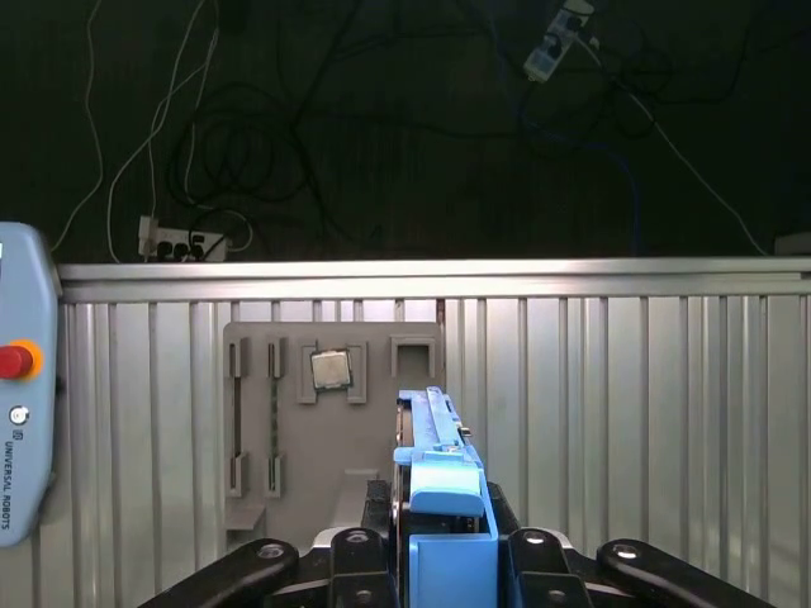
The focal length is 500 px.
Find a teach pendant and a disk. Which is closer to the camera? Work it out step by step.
Teach pendant: at (19, 381), depth ≈ 44.8 cm
Disk: at (434, 462), depth ≈ 13.6 cm
Depths: 13.6 < 44.8
Answer: disk
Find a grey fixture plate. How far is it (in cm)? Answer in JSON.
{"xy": [331, 443], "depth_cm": 47.7}
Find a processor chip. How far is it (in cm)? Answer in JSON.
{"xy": [332, 370], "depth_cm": 46.6}
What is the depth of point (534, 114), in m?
1.328
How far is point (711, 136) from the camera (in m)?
1.336
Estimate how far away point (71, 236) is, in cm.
132.4
